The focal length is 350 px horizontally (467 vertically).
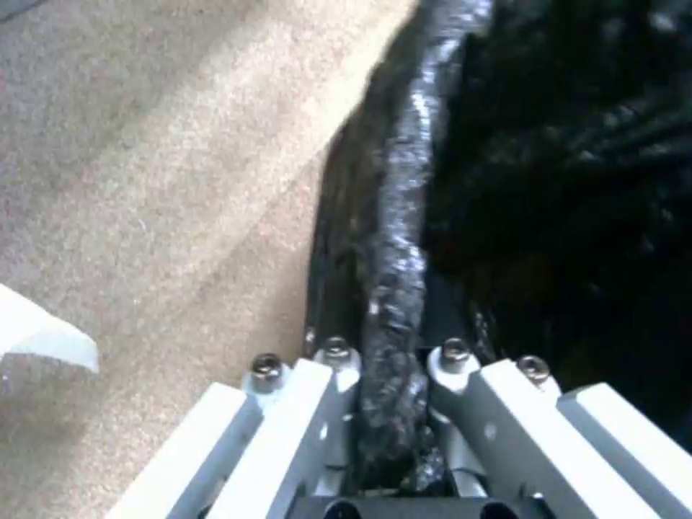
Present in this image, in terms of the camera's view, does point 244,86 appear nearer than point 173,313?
No

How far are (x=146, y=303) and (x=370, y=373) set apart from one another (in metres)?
0.263

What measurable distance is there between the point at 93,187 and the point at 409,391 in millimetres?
338

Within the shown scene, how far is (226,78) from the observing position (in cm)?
35.5

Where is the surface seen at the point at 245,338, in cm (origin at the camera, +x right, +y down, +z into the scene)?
(-8.5, 4.7, 29.3)

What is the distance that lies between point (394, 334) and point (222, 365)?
226 millimetres

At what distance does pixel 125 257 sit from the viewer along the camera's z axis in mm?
300

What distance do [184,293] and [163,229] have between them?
4.9cm

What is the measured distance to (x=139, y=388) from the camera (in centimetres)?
27.6

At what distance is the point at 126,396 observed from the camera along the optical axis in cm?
27.4

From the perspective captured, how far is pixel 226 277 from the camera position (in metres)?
0.305

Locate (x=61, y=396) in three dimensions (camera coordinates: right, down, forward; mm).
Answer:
(-229, 80, 280)

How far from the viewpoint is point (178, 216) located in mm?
314

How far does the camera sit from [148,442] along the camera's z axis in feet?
0.876

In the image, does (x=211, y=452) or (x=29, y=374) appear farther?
(x=29, y=374)

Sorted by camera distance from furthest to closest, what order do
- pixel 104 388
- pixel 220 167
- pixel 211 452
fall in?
pixel 220 167 > pixel 104 388 > pixel 211 452

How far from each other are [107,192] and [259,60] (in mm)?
173

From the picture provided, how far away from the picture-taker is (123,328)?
28.7 centimetres

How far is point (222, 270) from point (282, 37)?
20.4 centimetres

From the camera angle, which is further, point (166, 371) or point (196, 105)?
point (196, 105)

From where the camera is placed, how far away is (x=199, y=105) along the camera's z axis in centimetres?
34.4

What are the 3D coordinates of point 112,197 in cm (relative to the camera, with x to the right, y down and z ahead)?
(-20.9, -4.4, 31.2)

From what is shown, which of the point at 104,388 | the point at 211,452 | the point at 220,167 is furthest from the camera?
the point at 220,167
